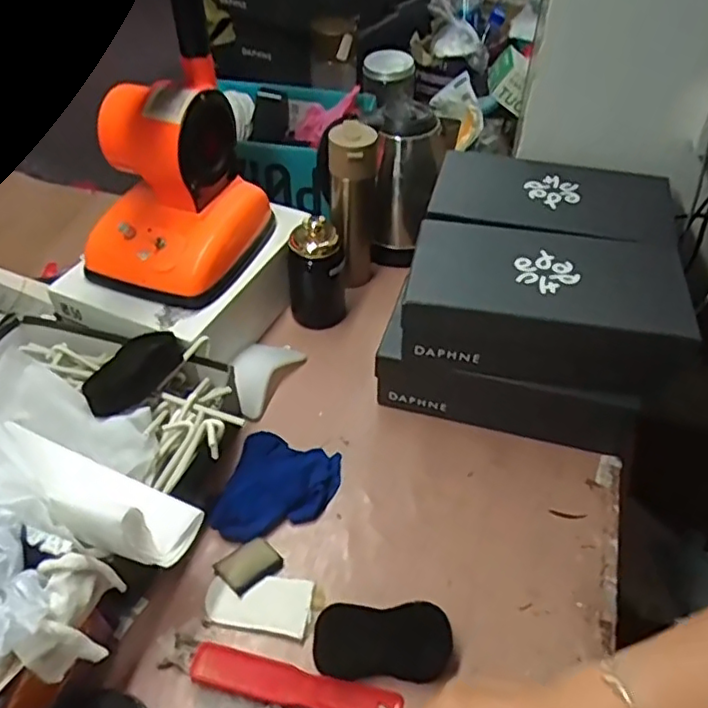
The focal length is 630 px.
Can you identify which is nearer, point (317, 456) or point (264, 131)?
point (317, 456)

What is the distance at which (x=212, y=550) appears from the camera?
0.67 meters

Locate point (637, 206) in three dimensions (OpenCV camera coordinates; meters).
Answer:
(0.362, -0.188, 0.806)

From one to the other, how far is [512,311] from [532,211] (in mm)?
195

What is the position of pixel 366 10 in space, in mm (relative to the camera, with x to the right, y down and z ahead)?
(22, -602, 1107)

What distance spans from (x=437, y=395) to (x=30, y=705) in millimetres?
498

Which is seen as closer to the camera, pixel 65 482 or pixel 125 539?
pixel 125 539

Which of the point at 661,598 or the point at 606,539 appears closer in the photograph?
the point at 606,539

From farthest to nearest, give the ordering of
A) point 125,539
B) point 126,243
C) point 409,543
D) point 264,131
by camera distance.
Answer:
point 264,131 > point 126,243 > point 409,543 > point 125,539

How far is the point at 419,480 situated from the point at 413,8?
2.987 ft

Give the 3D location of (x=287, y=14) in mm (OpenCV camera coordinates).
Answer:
(-122, -623, 1160)

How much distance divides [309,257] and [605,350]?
0.37 metres

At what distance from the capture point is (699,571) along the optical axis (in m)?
1.18

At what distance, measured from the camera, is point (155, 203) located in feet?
2.49

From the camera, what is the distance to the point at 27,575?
0.49 m

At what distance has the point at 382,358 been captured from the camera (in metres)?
0.73

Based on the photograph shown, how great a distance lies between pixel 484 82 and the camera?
1066 mm

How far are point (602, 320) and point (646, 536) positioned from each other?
76.0cm

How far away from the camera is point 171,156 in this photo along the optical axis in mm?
712

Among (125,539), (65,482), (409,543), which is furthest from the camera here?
(409,543)

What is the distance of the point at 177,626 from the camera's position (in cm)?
61.3

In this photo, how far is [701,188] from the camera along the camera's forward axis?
826 millimetres

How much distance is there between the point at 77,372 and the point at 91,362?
0.074ft
